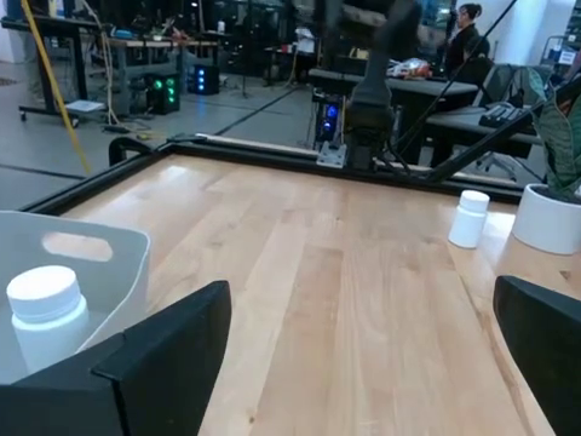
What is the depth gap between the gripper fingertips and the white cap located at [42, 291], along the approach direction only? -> Around 4.3 inches
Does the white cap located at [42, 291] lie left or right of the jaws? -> Left
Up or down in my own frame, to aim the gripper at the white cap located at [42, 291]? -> Down
